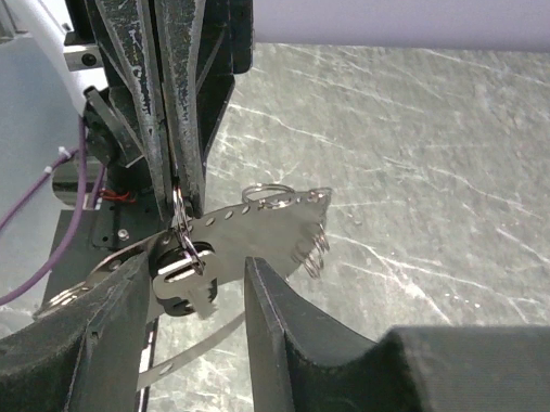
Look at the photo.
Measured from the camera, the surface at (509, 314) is 50 cm away.
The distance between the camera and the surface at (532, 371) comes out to 3 cm.
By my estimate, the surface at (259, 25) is 71 cm from the camera.
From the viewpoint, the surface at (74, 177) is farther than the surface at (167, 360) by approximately 10 cm.
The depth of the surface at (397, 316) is 49 cm.
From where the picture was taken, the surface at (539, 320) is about 50 cm away.
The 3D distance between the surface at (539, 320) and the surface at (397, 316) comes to 14 cm.
